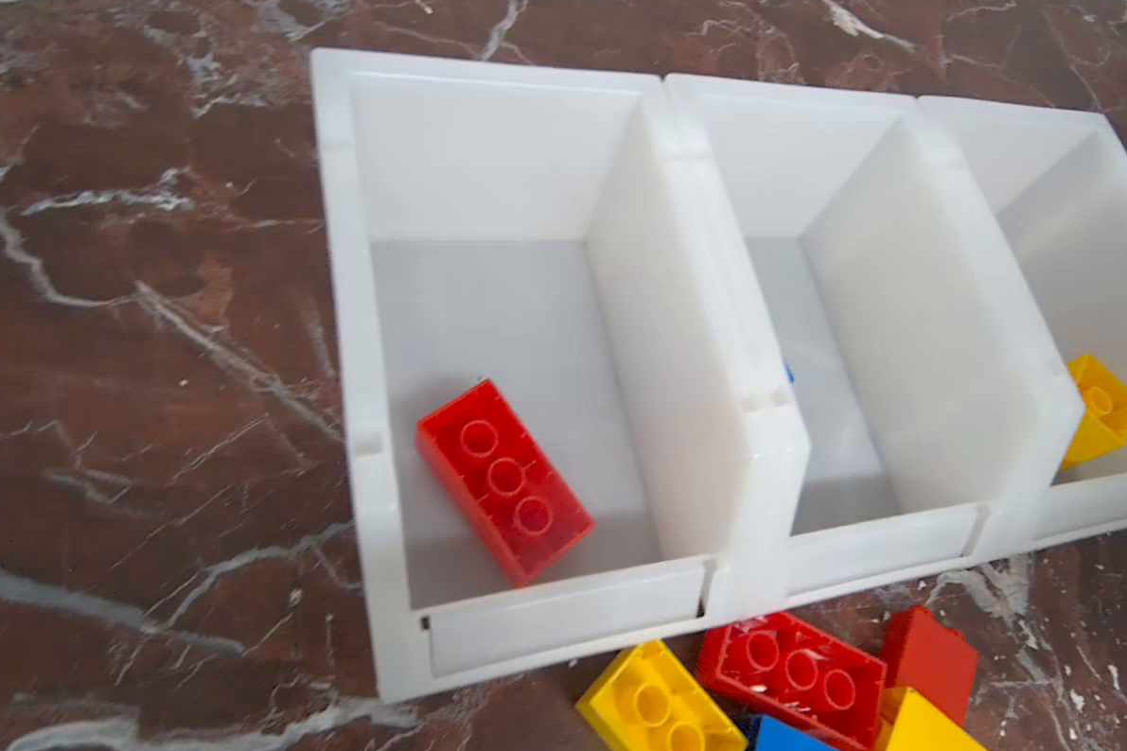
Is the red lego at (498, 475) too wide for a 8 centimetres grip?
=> No.
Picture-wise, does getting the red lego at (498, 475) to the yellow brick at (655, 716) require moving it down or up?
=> Down.
